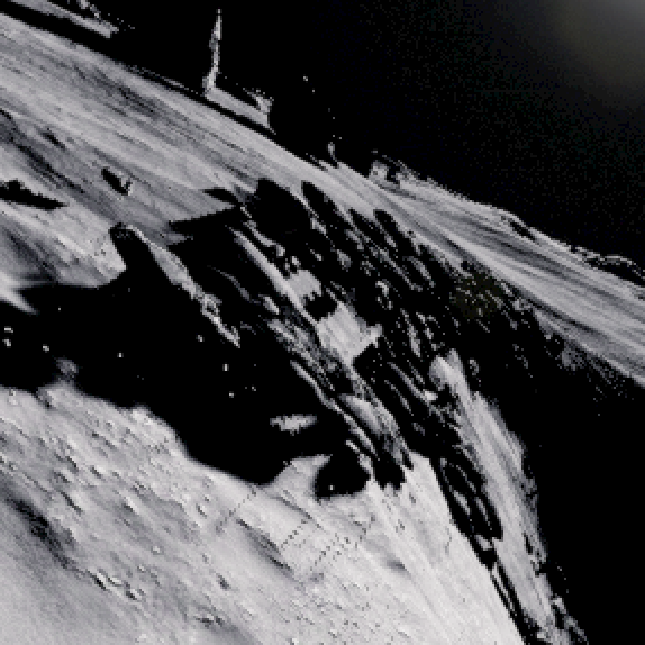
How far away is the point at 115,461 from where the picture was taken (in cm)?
537

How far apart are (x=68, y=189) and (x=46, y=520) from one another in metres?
8.38

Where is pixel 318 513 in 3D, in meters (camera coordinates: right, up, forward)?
(-0.03, -1.95, 7.08)

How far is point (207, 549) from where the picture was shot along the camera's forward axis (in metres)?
5.23

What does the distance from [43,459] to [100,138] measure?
1255cm

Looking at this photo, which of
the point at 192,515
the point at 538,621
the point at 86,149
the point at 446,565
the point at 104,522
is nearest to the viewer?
the point at 104,522

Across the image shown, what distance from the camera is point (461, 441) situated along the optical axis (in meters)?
16.4

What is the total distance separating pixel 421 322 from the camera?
20.7 meters

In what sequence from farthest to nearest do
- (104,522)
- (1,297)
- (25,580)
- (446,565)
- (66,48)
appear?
(66,48) > (446,565) > (1,297) > (104,522) > (25,580)

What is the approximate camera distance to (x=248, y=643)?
4652 mm

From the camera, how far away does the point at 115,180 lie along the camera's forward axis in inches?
418

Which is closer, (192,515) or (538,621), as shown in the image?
(192,515)

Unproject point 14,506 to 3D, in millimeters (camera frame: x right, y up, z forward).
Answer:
(-1765, -1102, 4327)

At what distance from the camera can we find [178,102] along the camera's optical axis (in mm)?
39744

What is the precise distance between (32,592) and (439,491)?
422 inches

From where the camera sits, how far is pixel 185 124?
3011cm

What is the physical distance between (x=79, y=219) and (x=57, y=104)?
8990mm

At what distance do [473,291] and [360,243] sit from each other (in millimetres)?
13944

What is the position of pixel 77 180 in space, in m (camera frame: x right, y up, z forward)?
(-3.79, 2.13, 12.41)

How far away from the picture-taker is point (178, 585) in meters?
4.69

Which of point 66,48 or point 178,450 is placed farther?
point 66,48

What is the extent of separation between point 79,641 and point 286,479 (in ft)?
11.8

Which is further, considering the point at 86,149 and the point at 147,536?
the point at 86,149
